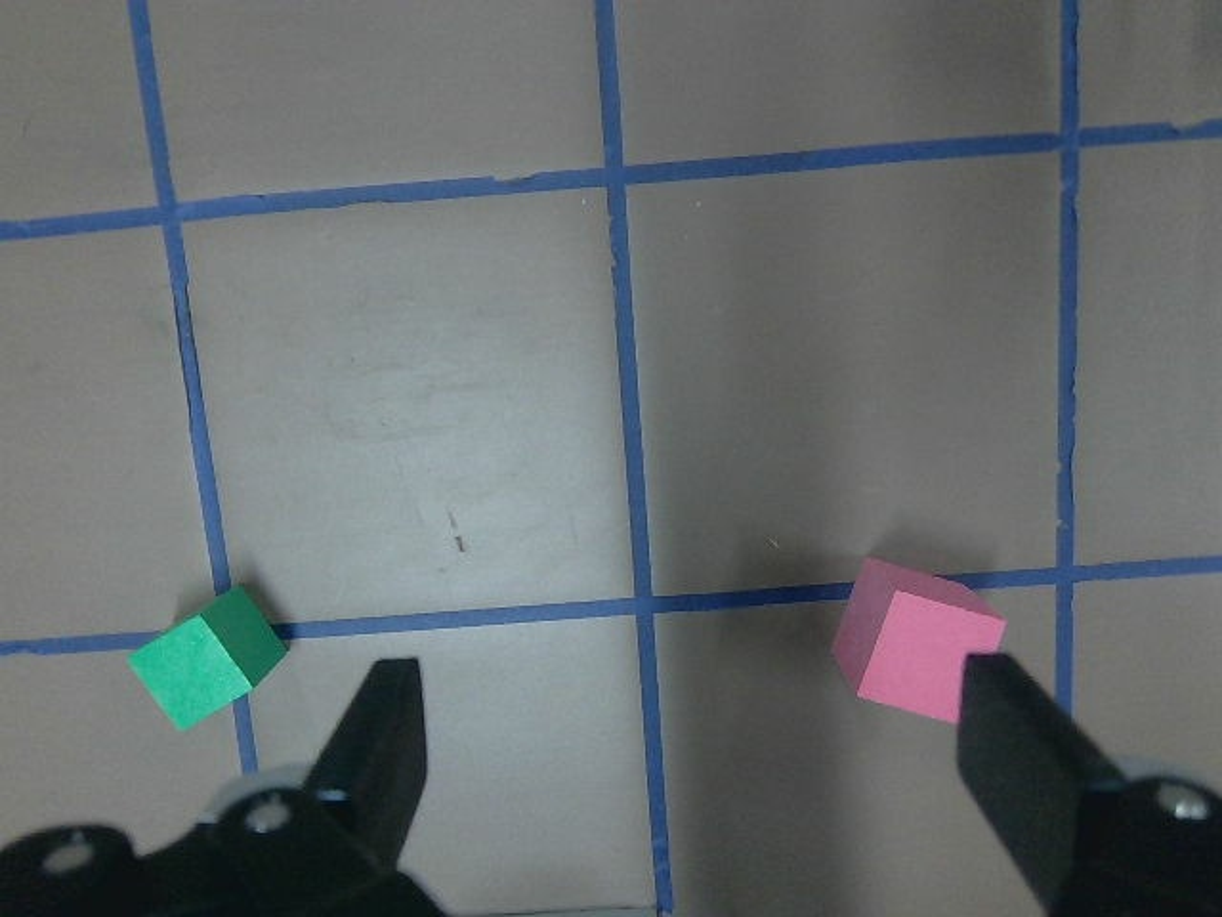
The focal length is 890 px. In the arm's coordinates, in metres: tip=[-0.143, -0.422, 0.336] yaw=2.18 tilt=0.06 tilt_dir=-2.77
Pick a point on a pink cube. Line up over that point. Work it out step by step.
Pink cube: at (909, 631)
Going straight down, the gripper lands at: (652, 437)
Offset right in the image ≈ 0.126 m
Offset up in the image ≈ -0.092 m
Image right, in the arm's axes = (cos(yaw), sin(yaw)) = (cos(2.18), sin(2.18)) = (-0.572, 0.820)
Image up, in the arm's axes = (-sin(yaw), cos(yaw)) = (-0.820, -0.572)
Move = offset right * image right + offset up * image up = 0.126 * (-0.572, 0.820) + (-0.092) * (-0.820, -0.572) = (0.003, 0.156) m
Target = tip + move = (-0.143, -0.422) + (0.003, 0.156) = (-0.140, -0.266) m
Length of the move = sqrt(0.003^2 + 0.156^2) = 0.156 m
Lined up before the move (within 0.02 m)? 0.156 >= 0.02, so no
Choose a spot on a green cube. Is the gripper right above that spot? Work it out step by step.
Green cube: at (210, 660)
Going straight down, the gripper lands at: (652, 437)
Offset right in the image ≈ -0.229 m
Offset up in the image ≈ -0.106 m
Image right, in the arm's axes = (cos(yaw), sin(yaw)) = (cos(2.18), sin(2.18)) = (-0.572, 0.820)
Image up, in the arm's axes = (-sin(yaw), cos(yaw)) = (-0.820, -0.572)
Move = offset right * image right + offset up * image up = -0.229 * (-0.572, 0.820) + (-0.106) * (-0.820, -0.572) = (0.218, -0.127) m
Target = tip + move = (-0.143, -0.422) + (0.218, -0.127) = (0.075, -0.549) m
Length of the move = sqrt(0.218^2 + (-0.127)^2) = 0.252 m
Lined up (within 0.02 m)? 0.252 >= 0.02, so no
